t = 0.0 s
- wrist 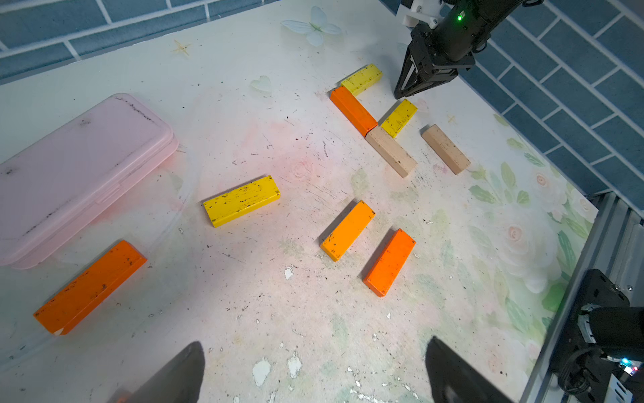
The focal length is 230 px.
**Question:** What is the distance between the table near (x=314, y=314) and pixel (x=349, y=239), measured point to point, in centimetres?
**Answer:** Just about 9.4 centimeters.

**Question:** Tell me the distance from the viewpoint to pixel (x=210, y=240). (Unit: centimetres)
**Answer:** Close to 26.8 centimeters.

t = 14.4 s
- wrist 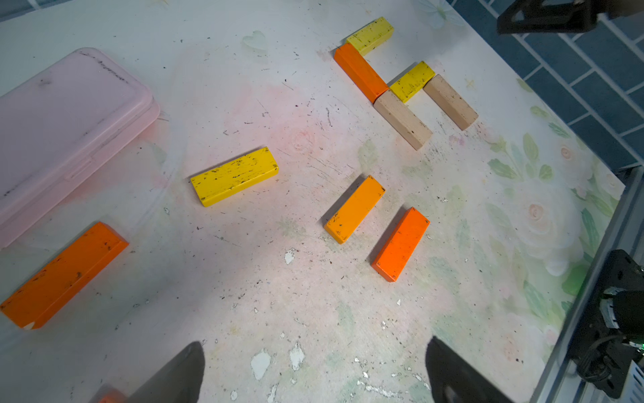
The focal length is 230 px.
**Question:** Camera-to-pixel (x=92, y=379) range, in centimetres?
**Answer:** 18.8 centimeters.

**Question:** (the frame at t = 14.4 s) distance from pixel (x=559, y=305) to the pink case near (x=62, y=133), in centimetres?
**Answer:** approx 60.3 centimeters

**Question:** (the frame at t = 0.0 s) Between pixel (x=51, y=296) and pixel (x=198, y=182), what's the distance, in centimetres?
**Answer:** It's about 17.1 centimeters.

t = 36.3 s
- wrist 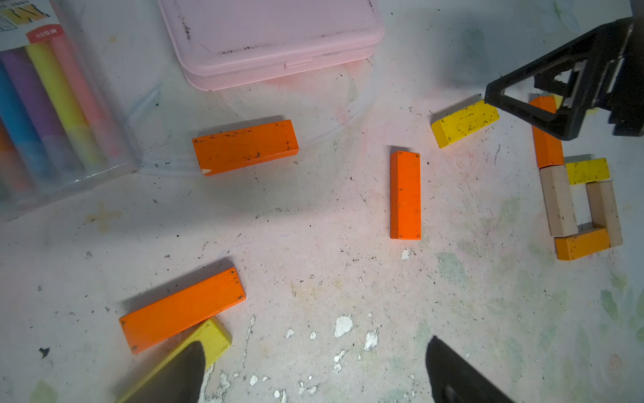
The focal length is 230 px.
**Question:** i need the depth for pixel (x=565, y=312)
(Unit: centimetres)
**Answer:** Around 30.8 centimeters.

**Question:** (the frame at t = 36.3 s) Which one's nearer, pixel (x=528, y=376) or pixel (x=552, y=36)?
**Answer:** Pixel (x=528, y=376) is the nearer one.

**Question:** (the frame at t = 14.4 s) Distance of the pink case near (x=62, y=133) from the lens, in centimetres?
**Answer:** 20.5 centimeters or so.

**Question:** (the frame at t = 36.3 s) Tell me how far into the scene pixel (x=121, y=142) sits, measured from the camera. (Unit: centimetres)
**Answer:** Maybe 17.8 centimeters.

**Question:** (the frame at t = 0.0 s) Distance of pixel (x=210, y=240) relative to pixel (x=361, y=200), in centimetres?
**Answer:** About 19.8 centimeters, straight-line.

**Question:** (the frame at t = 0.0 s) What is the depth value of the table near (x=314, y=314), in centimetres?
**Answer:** Estimated at 26.5 centimeters.

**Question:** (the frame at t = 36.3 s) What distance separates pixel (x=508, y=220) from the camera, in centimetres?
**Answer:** It's 29.1 centimeters away.

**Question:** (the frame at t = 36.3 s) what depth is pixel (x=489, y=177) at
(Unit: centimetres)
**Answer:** About 28.7 centimeters.

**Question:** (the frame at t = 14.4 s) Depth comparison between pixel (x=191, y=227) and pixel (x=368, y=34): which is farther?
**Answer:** Pixel (x=368, y=34) is further away.

